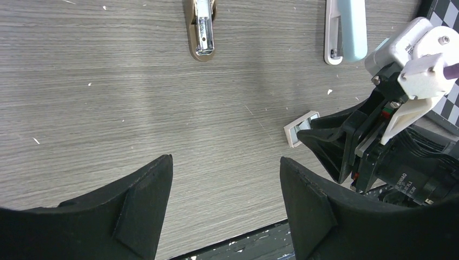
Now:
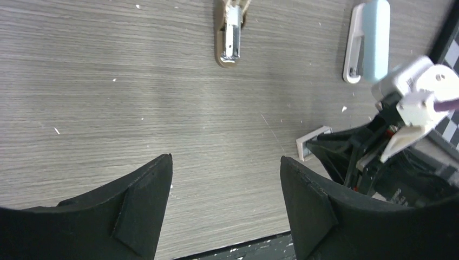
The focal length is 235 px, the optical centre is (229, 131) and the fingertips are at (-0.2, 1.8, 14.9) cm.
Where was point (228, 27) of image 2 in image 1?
[200, 20]
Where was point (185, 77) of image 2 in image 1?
[162, 74]
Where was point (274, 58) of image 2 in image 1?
[251, 47]
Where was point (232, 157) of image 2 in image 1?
[220, 151]
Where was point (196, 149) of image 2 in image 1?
[182, 145]
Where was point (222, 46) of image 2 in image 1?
[195, 40]
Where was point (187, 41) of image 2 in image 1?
[160, 38]
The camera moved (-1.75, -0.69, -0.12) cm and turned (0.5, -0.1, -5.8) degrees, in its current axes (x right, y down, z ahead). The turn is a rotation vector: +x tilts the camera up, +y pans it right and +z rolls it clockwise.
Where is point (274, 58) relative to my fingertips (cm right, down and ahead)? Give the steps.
Same point in image 1: (251, 47)
Lens distortion: small
With the camera's turn undone = (251, 47) rotated by (-0.5, 0.1, 5.8) degrees = (260, 52)
Shift in x = 260 − 274 = -14 px
Pixels from centre = 260 − 229 = 31 px
Depth = (focal length × move right − pixels from centre × move ahead) ÷ shift = (235 × (-1.75) − 31 × (-0.12)) ÷ (-14) = (-411.25 − (-3.72)) ÷ (-14) = -407.53 ÷ (-14) = 29.1 cm
Right of the camera = (x − centre x) × depth ÷ focal length = (274 − 229) × 29.1 ÷ 235 = 5.6 cm
Down from the camera = (y − centre y) × depth ÷ focal length = (58 − 131) × 29.1 ÷ 235 = -9.0 cm
Offset = (right, down, depth) − fingertips = (5.6, -9.0, 29.1) − (-0.2, 1.8, 14.9) = (5.8, -10.8, 14.2) cm
Between the fingers? no
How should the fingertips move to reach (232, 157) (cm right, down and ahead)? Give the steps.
Same point in image 1: (220, 151)
Lens distortion: small
With the camera's turn undone = (220, 151) rotated by (-0.5, 0.1, 5.8) degrees = (218, 152)
Shift in x = 218 − 232 = -14 px
Pixels from centre = 218 − 229 = -11 px
Depth = (focal length × move right − pixels from centre × move ahead) ÷ shift = (235 × (-1.75) − (-11) × (-0.12)) ÷ (-14) = (-411.25 − 1.32) ÷ (-14) = -412.57 ÷ (-14) = 29.5 cm
Right of the camera = (x − centre x) × depth ÷ focal length = (232 − 229) × 29.5 ÷ 235 = 0.4 cm
Down from the camera = (y − centre y) × depth ÷ focal length = (157 − 131) × 29.5 ÷ 235 = 3.3 cm
Offset = (right, down, depth) − fingertips = (0.4, 3.3, 29.5) − (-0.2, 1.8, 14.9) = (0.6, 1.5, 14.6) cm
Between the fingers? no
